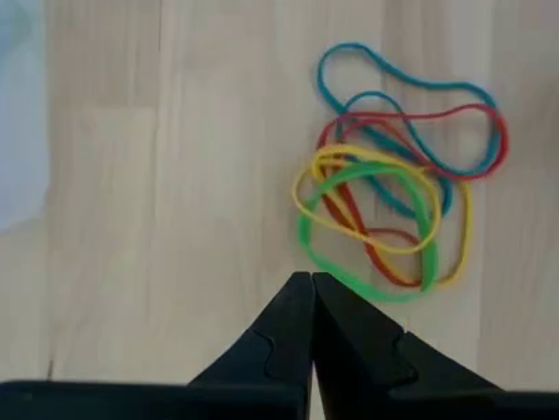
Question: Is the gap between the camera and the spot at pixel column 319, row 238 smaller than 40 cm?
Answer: yep

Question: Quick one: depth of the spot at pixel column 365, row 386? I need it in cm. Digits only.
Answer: 6.6

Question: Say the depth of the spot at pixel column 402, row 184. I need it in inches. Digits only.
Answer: 7.4

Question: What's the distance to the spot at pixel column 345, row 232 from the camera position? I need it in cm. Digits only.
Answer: 18.4

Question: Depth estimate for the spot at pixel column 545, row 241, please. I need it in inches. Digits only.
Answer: 7.6

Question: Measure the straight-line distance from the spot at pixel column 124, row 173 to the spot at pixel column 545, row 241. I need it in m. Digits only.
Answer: 0.180

